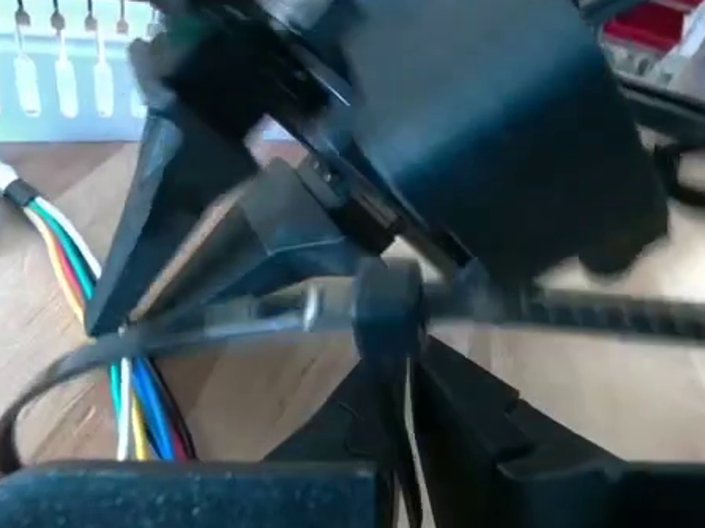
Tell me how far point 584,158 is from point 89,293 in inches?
5.90

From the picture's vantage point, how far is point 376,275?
0.297ft

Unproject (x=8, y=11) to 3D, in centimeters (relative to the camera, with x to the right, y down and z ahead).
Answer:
(-15.4, -11.3, 22.8)

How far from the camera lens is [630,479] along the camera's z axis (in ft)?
0.111

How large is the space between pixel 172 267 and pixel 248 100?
0.285 feet

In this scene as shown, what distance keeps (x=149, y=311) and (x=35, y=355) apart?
3.3cm

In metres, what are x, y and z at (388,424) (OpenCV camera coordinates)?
(0.005, 0.021, 0.066)

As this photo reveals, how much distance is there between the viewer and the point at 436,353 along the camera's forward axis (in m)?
0.092

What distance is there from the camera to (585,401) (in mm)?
182

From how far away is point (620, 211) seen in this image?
0.284 ft

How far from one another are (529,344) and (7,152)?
0.228 meters

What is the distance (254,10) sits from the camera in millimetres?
109

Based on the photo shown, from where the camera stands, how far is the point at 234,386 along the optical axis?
0.153 metres

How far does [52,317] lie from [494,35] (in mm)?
148

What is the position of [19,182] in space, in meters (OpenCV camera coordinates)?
(-0.123, -0.030, 0.188)

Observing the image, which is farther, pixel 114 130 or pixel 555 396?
pixel 114 130

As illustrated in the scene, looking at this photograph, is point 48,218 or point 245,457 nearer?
point 245,457

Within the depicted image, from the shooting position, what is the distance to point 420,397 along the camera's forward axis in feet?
0.282

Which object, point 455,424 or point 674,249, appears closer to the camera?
point 455,424

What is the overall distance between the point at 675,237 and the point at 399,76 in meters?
0.285

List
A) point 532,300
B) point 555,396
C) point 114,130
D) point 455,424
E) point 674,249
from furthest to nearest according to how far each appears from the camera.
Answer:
point 674,249, point 114,130, point 555,396, point 532,300, point 455,424

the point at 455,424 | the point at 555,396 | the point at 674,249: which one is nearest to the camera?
the point at 455,424

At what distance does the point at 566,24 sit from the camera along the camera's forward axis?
0.225ft
